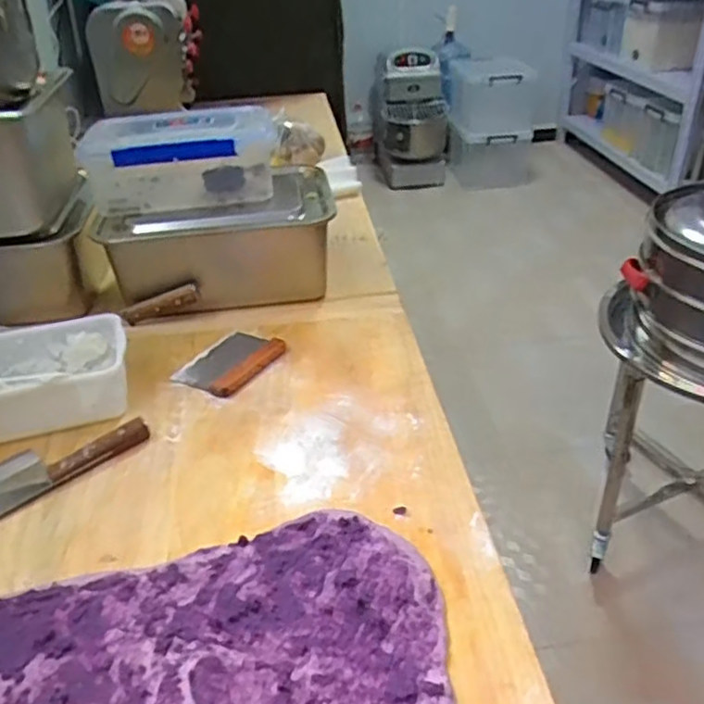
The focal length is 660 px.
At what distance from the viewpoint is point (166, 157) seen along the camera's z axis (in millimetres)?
1015

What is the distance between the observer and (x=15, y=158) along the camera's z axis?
0.972 meters

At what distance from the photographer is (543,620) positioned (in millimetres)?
1518

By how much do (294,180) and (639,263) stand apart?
2.467 feet

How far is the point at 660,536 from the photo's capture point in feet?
5.563

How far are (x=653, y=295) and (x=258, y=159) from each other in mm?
853

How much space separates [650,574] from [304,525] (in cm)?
127.1

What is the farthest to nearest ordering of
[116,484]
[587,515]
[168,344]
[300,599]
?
1. [587,515]
2. [168,344]
3. [116,484]
4. [300,599]

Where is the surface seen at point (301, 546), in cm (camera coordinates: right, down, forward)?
(-5.2, 20.1, 68.2)

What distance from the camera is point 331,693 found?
55.7 cm

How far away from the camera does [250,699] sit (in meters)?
0.553

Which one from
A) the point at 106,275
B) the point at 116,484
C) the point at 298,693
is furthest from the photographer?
the point at 106,275

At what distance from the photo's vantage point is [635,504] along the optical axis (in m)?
1.673

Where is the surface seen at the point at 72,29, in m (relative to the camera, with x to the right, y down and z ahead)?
(-0.825, -0.954, 1.952)

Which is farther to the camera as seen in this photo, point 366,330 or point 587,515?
point 587,515

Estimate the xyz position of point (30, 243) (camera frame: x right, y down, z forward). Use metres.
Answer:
(-0.502, -0.170, 1.029)

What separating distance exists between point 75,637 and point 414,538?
338 millimetres

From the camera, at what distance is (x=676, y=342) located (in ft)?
4.471

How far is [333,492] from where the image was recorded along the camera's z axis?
2.490ft

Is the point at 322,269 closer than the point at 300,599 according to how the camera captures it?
No

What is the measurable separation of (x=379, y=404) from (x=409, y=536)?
233mm

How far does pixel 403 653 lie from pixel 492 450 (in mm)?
1383

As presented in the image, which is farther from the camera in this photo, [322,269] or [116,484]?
[322,269]
